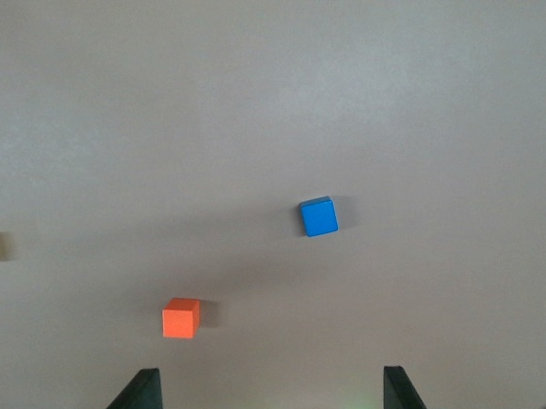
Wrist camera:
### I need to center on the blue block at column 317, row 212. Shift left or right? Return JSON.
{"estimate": "right"}

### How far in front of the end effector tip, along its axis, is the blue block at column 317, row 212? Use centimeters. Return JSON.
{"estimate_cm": 42.3}

